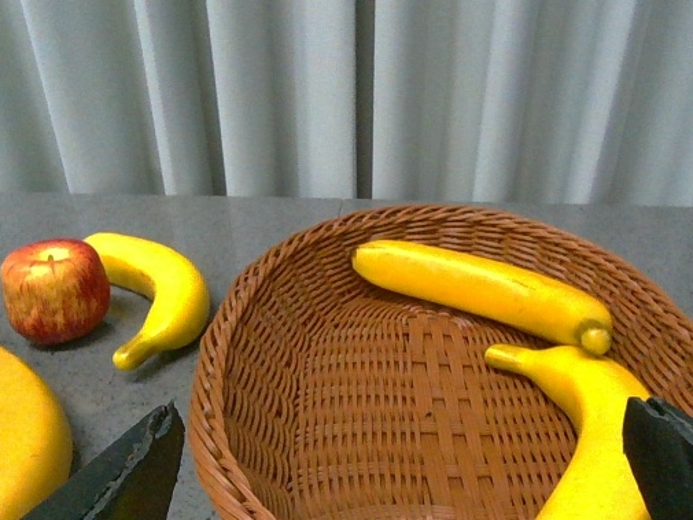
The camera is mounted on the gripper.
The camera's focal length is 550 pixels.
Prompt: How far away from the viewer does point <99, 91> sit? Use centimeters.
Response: In this image, the depth of point <99, 91> is roughly 61.1 centimeters.

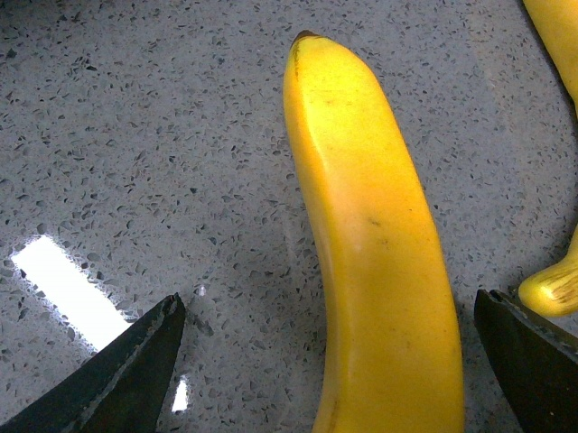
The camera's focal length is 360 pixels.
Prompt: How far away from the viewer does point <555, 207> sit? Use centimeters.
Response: In this image, the depth of point <555, 207> is roughly 15.3 centimeters.

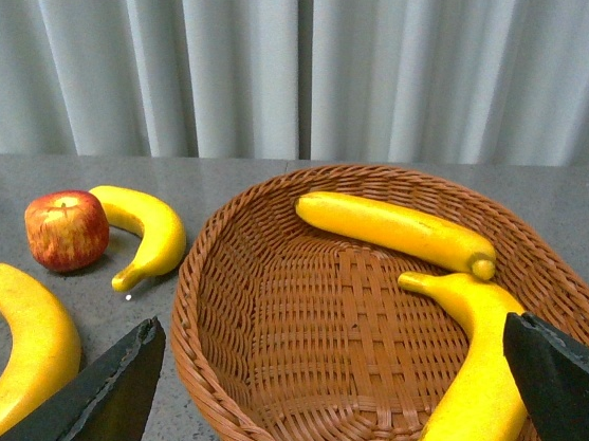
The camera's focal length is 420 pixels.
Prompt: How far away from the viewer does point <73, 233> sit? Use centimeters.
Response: In this image, the depth of point <73, 233> is roughly 35.7 centimeters.

